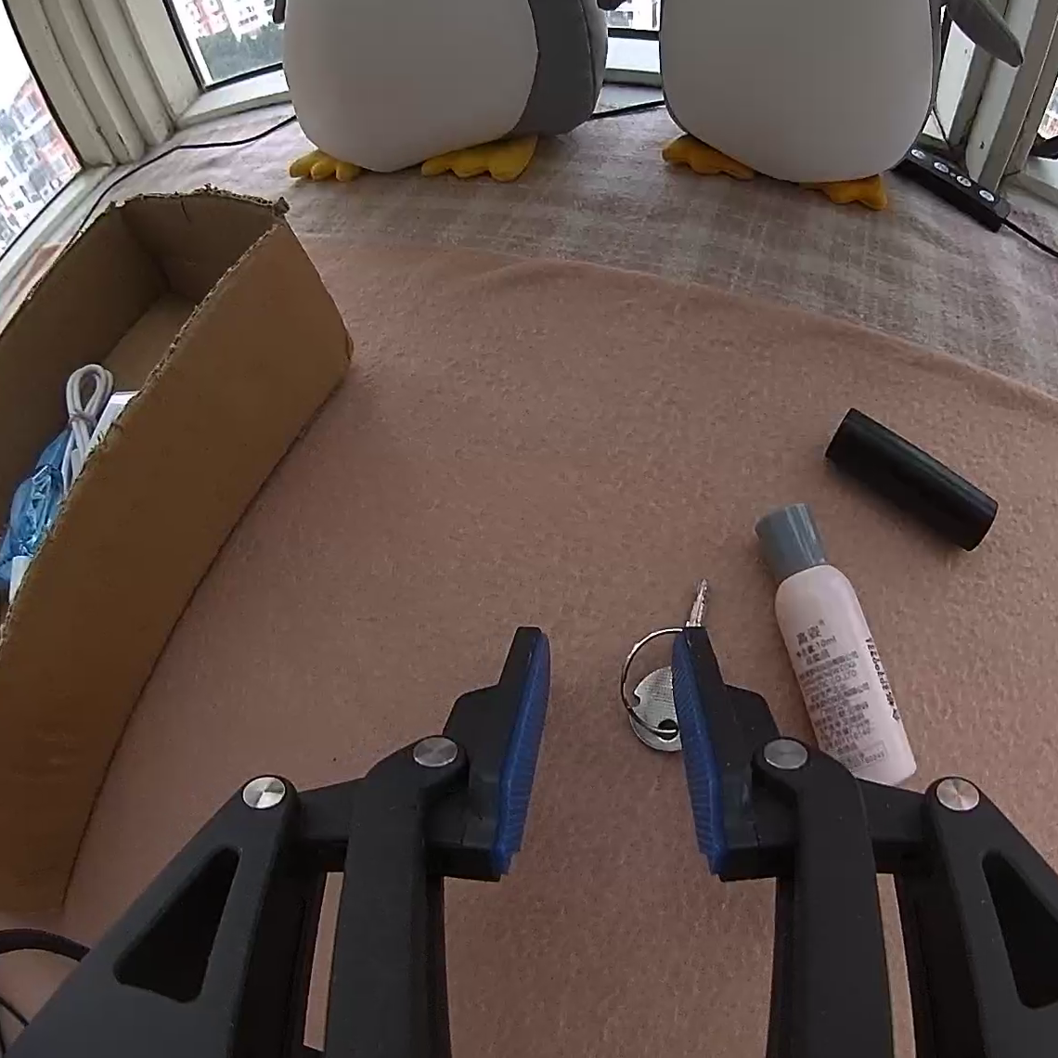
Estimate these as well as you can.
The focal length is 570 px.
Operator: Going from the black cap near (871, 452) to the small pink bottle near (819, 615), what are the camera-frame left/right, up/down and forward/back distances?
A: 2cm left, then 4cm up, then 2cm back
B: 2cm right, then 4cm up, then 2cm back
C: 2cm right, then 4cm down, then 2cm back
D: 2cm left, then 4cm down, then 2cm back
Robot: D: 2cm left, then 4cm down, then 2cm back
Operator: Looking at the picture, is the small pink bottle down or up from the cardboard box near (268, 352)? Just say which.
A: up
B: down
Robot: B: down
Operator: Horizontal position check: is the cardboard box near (268, 352) right or left of the grey cap near (789, 536) in the image?
A: left
B: right
Robot: A: left
Operator: Taking the grey cap near (789, 536) as the starting point, is the cardboard box near (268, 352) up or down in the frame?
A: down
B: up
Robot: B: up
Operator: Quick check: is the grey cap near (789, 536) less than 3cm wide?
A: Yes
B: No
Robot: A: Yes
